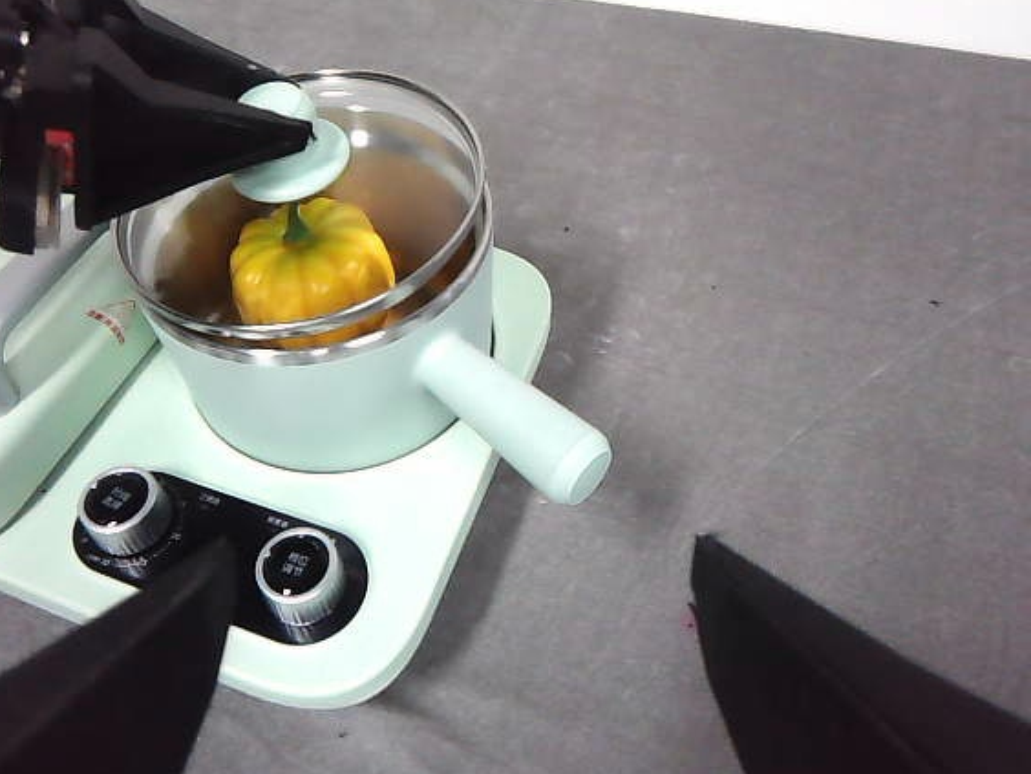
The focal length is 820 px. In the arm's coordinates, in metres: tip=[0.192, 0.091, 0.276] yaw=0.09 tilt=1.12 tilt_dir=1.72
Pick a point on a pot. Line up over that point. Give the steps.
Pot: pixel (339, 407)
Where the gripper would land: below the picture
Gap right in the picture ≈ -0.065 m
Gap up in the picture ≈ 0.154 m
Picture right, in the arm's axes = (cos(yaw), sin(yaw)) = (cos(0.09), sin(0.09)) = (0.996, 0.090)
Picture up, in the arm's axes = (-sin(yaw), cos(yaw)) = (-0.090, 0.996)
Move = gap right × picture right + gap up × picture up = -0.065 × (0.996, 0.090) + 0.154 × (-0.090, 0.996) = (-0.079, 0.148) m
Target = tip + move = (0.192, 0.091) + (-0.079, 0.148) = (0.113, 0.239) m
Length of the move = √((-0.079)² + 0.148²) = 0.168 m
Already lined up (within 0.02 m)? 0.168 ≥ 0.02, so no
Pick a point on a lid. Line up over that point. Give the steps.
Lid: pixel (421, 139)
Where the gripper would land: below the picture
Gap right in the picture ≈ -0.030 m
Gap up in the picture ≈ 0.274 m
Picture right, in the arm's axes = (cos(yaw), sin(yaw)) = (cos(0.09), sin(0.09)) = (0.996, 0.090)
Picture up, in the arm's axes = (-sin(yaw), cos(yaw)) = (-0.090, 0.996)
Move = gap right × picture right + gap up × picture up = -0.030 × (0.996, 0.090) + 0.274 × (-0.090, 0.996) = (-0.055, 0.270) m
Target = tip + move = (0.192, 0.091) + (-0.055, 0.270) = (0.137, 0.361) m
Length of the move = √((-0.055)² + 0.270²) = 0.276 m
Already lined up (within 0.02 m)? 0.276 ≥ 0.02, so no
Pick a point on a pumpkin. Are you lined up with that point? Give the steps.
Pumpkin: pixel (309, 262)
Where the gripper would land: below the picture
Gap right in the picture ≈ -0.085 m
Gap up in the picture ≈ 0.235 m
Picture right, in the arm's axes = (cos(yaw), sin(yaw)) = (cos(0.09), sin(0.09)) = (0.996, 0.090)
Picture up, in the arm's axes = (-sin(yaw), cos(yaw)) = (-0.090, 0.996)
Move = gap right × picture right + gap up × picture up = -0.085 × (0.996, 0.090) + 0.235 × (-0.090, 0.996) = (-0.106, 0.226) m
Target = tip + move = (0.192, 0.091) + (-0.106, 0.226) = (0.086, 0.317) m
Length of the move = √((-0.106)² + 0.226²) = 0.250 m
Lined up (within 0.02 m)? 0.250 ≥ 0.02, so no
